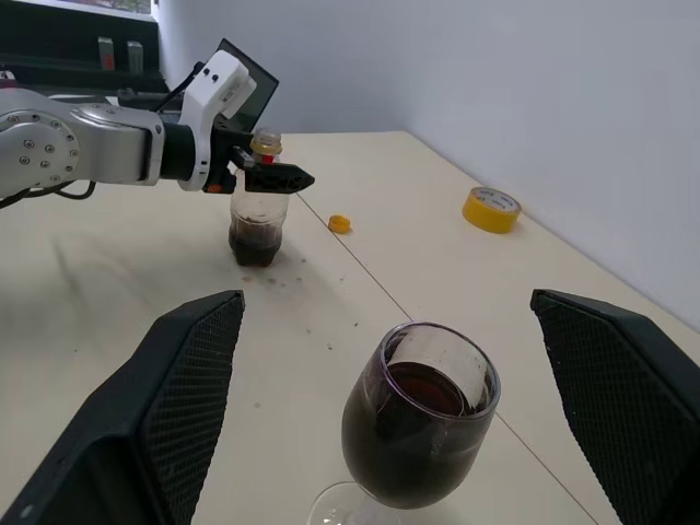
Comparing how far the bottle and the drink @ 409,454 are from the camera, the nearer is the drink.
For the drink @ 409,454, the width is 0.072 meters.
